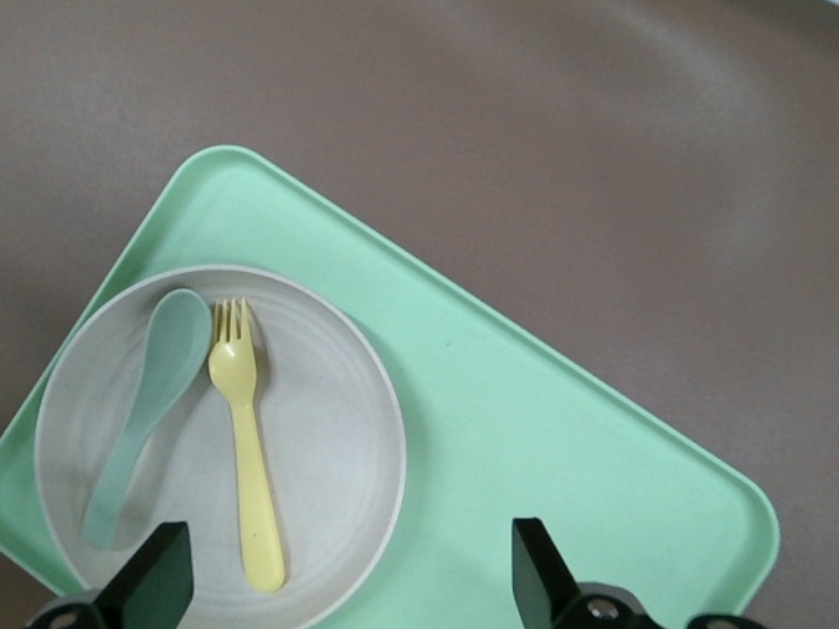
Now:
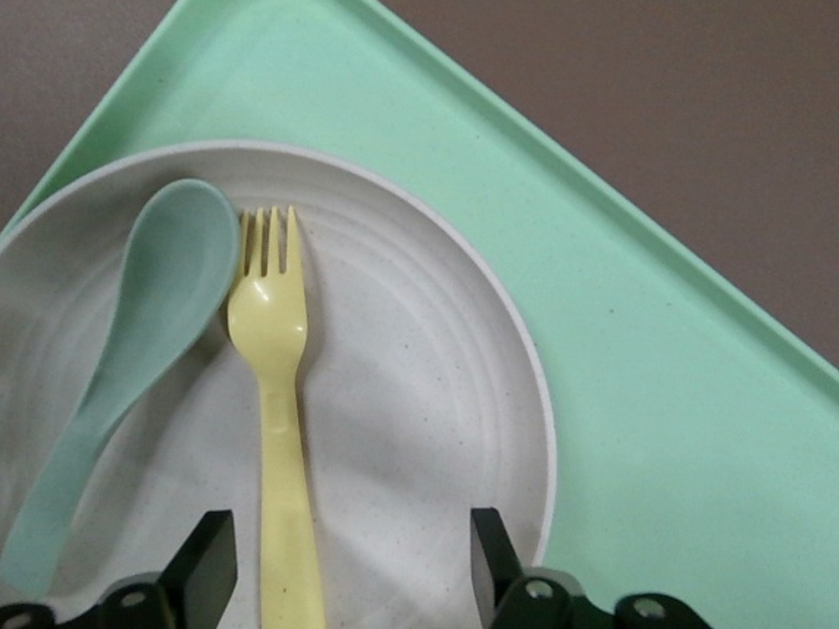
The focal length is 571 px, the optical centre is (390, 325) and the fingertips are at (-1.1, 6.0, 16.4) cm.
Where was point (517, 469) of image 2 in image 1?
[391, 450]
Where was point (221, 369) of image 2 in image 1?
[208, 400]
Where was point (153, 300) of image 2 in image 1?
[164, 363]
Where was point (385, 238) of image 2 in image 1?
[301, 313]
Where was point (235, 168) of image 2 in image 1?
[208, 279]
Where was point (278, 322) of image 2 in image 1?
[239, 369]
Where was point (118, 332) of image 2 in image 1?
[144, 383]
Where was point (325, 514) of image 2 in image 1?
[277, 486]
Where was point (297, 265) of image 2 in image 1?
[248, 333]
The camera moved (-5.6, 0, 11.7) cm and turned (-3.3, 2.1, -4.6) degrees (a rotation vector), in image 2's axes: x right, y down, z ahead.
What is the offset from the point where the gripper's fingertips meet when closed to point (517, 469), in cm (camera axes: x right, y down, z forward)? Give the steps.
Match in image 1: (391, 450)
Lens distortion: small
With the camera's turn undone = (391, 450) rotated by (3.3, -2.1, 4.6) degrees = (362, 415)
Shift in x = 362 - 517 = -155 px
Pixels from centre = 362 - 390 = -28 px
Depth = (focal length · move right - pixels from centre · move ahead) / shift = (571 · (-5.6) - (-28) · 11.7) / (-155) = (-3197.6 - (-327.6)) / (-155) = -2870 / (-155) = 18.5 cm
Right of the camera = (x - centre x) · depth / focal length = (517 - 390) · 18.5 / 571 = 4.1 cm
Down from the camera = (y - centre y) · depth / focal length = (469 - 325) · 18.5 / 571 = 4.7 cm
From the fingertips = (right, down, depth) - fingertips = (4.1, 4.7, 18.5) - (-1.1, 6.0, 16.4) = (5.2, -1.3, 2.1) cm
Between the fingers? no
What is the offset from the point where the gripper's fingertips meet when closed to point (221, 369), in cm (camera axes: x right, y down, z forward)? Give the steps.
Match in image 1: (208, 400)
Lens distortion: small
With the camera's turn undone = (208, 400) rotated by (3.3, -2.1, 4.6) degrees = (182, 352)
Shift in x = 182 - 221 = -39 px
Pixels from centre = 182 - 390 = -208 px
Depth = (focal length · move right - pixels from centre · move ahead) / shift = (571 · (-5.6) - (-208) · 11.7) / (-39) = (-3197.6 - (-2433.6)) / (-39) = -764 / (-39) = 19.6 cm
Right of the camera = (x - centre x) · depth / focal length = (221 - 390) · 19.6 / 571 = -5.8 cm
Down from the camera = (y - centre y) · depth / focal length = (369 - 325) · 19.6 / 571 = 1.5 cm
From the fingertips = (right, down, depth) - fingertips = (-5.8, 1.5, 19.6) - (-1.1, 6.0, 16.4) = (-4.7, -4.5, 3.2) cm
Between the fingers? no
